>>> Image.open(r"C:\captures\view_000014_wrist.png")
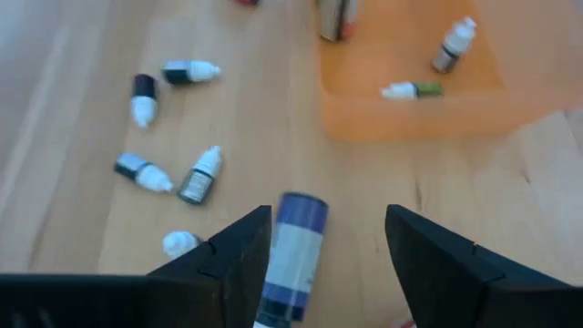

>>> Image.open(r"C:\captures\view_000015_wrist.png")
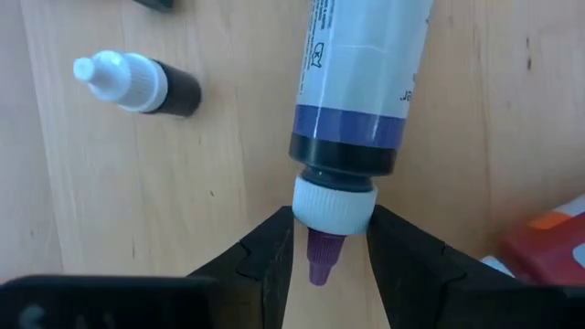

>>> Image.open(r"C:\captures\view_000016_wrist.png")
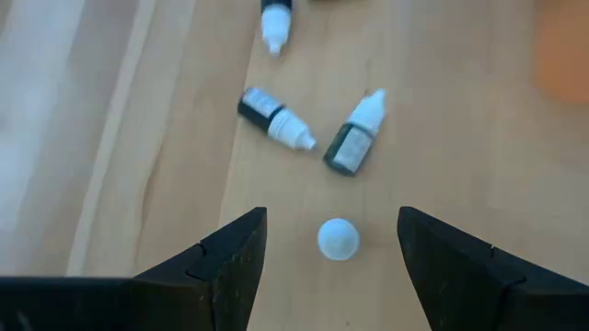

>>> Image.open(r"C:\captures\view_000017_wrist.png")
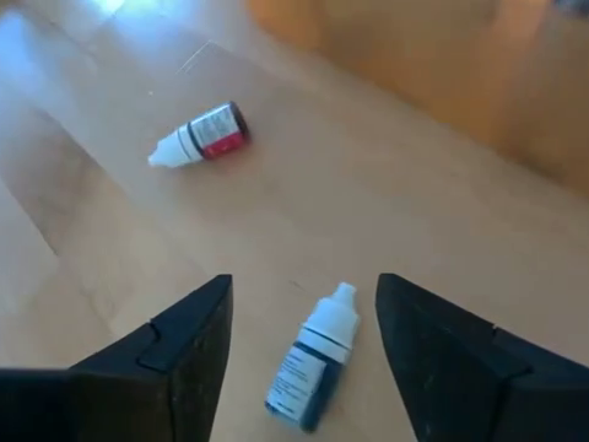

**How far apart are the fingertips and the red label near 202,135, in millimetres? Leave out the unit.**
96

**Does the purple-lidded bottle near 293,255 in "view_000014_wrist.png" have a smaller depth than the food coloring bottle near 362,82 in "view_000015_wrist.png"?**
nope

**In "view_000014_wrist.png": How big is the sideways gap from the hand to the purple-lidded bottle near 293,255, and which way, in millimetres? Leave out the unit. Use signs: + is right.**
-11

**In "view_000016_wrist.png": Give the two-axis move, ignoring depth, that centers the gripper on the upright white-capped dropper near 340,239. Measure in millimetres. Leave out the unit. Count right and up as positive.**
[+6, -10]

